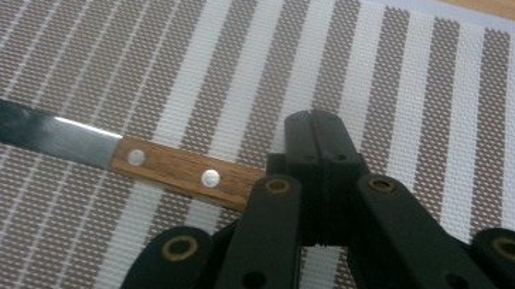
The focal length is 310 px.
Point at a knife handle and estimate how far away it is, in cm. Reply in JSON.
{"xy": [173, 167], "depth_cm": 10.6}
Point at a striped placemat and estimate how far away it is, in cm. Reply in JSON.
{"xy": [173, 51], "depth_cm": 13.0}
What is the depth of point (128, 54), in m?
0.129
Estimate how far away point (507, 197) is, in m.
0.117
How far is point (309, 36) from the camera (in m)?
0.135
